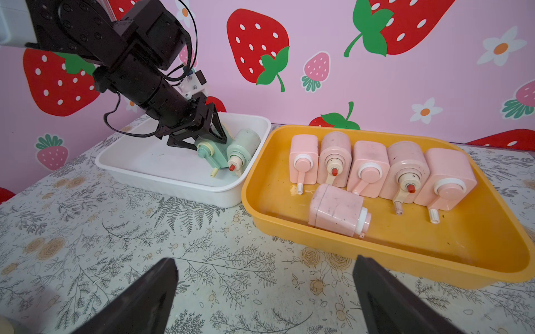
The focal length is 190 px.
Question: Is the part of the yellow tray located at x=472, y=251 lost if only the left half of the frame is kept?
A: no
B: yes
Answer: B: yes

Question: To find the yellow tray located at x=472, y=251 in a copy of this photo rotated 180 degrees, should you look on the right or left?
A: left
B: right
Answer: A: left

